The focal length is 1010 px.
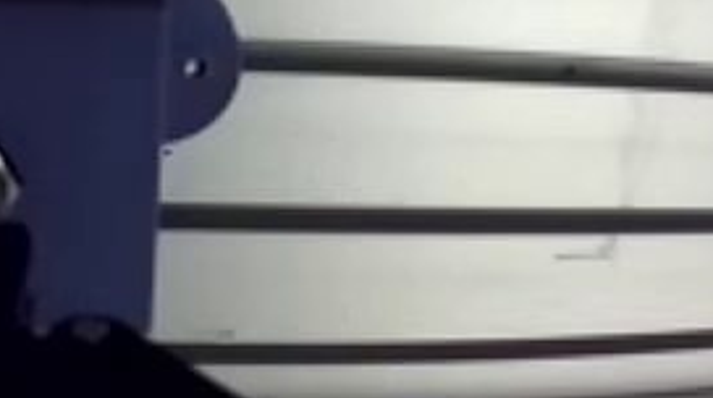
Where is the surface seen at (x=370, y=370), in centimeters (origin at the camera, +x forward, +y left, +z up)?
(32.7, -0.6, -5.6)

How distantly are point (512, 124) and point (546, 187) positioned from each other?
1.02 inches

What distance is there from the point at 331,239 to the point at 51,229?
116 millimetres

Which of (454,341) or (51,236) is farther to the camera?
(454,341)

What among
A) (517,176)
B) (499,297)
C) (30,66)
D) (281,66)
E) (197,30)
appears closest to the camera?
(30,66)

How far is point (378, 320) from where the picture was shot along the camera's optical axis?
315 mm

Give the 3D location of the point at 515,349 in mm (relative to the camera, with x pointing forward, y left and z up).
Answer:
(338, -55, -51)

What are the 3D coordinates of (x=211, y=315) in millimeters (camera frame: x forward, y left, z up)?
(302, 44, -35)

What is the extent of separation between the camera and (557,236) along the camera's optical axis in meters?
0.313

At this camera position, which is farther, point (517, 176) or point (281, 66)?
point (517, 176)

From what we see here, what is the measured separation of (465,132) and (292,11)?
6.3cm

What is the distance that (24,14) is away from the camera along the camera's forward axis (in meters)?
0.172

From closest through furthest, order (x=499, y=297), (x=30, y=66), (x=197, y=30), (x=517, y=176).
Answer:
1. (x=30, y=66)
2. (x=197, y=30)
3. (x=517, y=176)
4. (x=499, y=297)

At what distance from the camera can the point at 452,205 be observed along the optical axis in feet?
0.981

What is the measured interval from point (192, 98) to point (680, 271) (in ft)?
0.592

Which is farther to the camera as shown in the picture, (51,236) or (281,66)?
(281,66)

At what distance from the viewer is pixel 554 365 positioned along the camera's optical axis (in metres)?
0.342

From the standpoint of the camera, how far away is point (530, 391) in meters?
0.347

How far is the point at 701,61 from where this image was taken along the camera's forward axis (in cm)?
29.7

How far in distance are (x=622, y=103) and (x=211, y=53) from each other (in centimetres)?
12.5

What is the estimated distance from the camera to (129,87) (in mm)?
183

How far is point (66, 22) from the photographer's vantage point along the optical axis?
0.175 m

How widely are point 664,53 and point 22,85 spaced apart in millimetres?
190
